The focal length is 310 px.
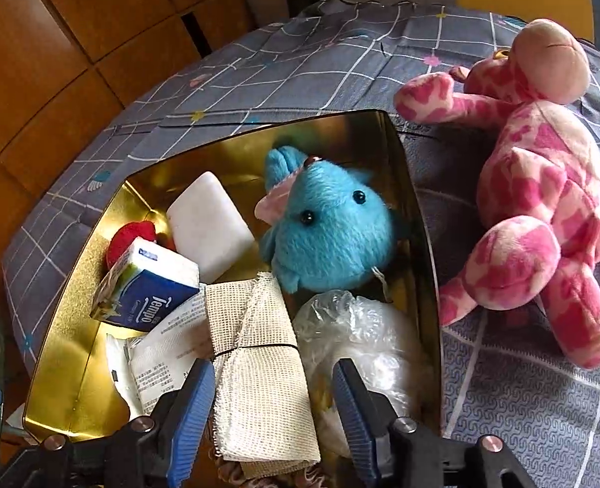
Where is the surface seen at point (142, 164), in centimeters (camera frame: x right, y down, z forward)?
(-23.0, -12.6, 40.6)

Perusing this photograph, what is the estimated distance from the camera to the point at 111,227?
0.893ft

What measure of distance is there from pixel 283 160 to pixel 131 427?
220 mm

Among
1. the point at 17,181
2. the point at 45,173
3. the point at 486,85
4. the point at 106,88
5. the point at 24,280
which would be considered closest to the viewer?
the point at 486,85

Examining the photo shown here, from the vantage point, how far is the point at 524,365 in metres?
0.13

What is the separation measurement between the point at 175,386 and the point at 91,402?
122 millimetres

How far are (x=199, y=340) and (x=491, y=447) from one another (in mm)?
158

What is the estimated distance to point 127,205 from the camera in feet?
0.97

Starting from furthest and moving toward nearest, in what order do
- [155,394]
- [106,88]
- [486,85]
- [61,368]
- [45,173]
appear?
[106,88], [45,173], [486,85], [61,368], [155,394]

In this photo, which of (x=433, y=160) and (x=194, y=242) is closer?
(x=194, y=242)

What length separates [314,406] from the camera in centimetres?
12.3

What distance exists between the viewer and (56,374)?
179mm

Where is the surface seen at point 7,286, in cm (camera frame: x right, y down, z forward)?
(-53.5, 5.6, 37.1)

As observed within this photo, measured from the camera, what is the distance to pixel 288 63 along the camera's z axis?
1.593 feet

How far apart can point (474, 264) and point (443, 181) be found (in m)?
0.14

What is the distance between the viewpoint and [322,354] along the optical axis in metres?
0.14

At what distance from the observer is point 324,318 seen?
0.15 m

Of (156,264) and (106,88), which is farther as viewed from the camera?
(106,88)

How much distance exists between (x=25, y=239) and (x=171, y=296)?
546mm

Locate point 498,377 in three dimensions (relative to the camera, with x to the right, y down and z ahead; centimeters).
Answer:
(11.6, 7.0, 13.7)

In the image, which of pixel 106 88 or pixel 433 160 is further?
pixel 106 88

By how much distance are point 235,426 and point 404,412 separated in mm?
70

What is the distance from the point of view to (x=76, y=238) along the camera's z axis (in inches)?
13.74
